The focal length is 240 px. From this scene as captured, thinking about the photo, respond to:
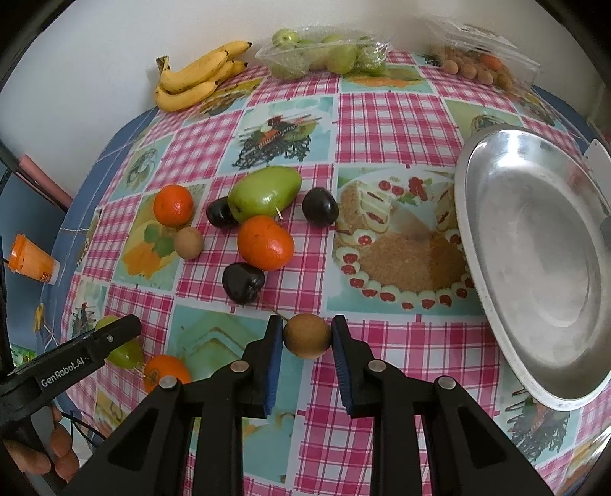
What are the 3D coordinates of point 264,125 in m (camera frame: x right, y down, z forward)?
(-0.045, -0.156, 0.233)

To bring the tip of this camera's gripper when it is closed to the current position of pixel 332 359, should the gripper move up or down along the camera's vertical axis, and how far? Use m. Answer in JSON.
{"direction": "down", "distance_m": 0.022}

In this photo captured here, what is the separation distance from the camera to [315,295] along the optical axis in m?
0.150

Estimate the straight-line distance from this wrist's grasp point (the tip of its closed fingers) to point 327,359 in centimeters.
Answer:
2.6

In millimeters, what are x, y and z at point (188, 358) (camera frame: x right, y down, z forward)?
(-88, 73, 152)

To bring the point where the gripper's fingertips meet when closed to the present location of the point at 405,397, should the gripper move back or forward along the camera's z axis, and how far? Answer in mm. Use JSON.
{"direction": "back", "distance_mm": 71}

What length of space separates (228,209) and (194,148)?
0.162 meters

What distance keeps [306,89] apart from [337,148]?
134mm

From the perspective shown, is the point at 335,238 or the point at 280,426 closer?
the point at 280,426

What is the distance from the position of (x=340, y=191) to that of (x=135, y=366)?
0.225 m

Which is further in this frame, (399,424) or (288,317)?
(288,317)

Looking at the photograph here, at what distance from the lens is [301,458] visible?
0.109 metres

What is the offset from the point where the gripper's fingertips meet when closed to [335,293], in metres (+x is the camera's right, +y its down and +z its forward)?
(0.018, -0.017, 0.017)

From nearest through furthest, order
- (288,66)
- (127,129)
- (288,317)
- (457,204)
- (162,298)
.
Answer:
1. (457,204)
2. (288,317)
3. (162,298)
4. (288,66)
5. (127,129)

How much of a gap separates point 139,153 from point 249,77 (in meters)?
0.243

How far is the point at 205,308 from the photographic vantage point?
16.5 centimetres

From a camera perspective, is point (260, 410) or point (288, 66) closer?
point (260, 410)

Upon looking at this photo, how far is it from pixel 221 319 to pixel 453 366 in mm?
159

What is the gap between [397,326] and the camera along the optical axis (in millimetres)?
130

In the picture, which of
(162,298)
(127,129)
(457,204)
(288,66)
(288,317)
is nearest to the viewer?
(457,204)

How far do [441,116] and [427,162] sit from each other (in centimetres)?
8.4

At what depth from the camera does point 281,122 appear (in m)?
0.228

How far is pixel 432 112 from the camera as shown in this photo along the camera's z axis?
7.33 inches

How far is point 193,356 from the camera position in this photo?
152 millimetres

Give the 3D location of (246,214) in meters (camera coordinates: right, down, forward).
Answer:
(-0.040, -0.033, 0.155)

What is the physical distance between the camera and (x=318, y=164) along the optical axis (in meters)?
0.190

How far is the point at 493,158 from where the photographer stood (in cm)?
13.6
